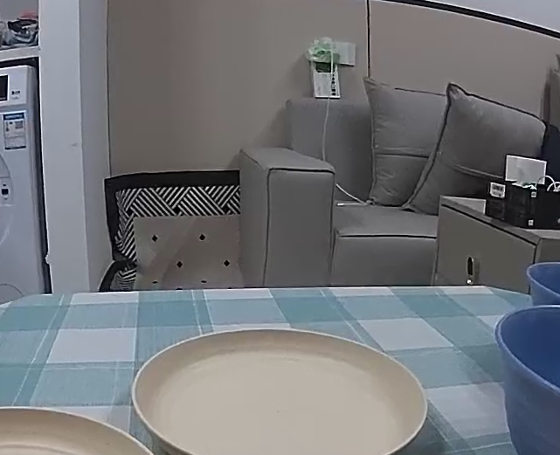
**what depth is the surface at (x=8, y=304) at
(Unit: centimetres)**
54.4 centimetres

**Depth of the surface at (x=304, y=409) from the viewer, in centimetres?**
36.7 centimetres

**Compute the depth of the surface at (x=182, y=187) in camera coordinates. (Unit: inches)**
83.2 inches

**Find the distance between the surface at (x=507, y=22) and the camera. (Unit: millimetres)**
2202 millimetres

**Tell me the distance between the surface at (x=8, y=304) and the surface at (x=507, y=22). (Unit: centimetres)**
239.5 centimetres

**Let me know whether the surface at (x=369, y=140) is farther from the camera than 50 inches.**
yes

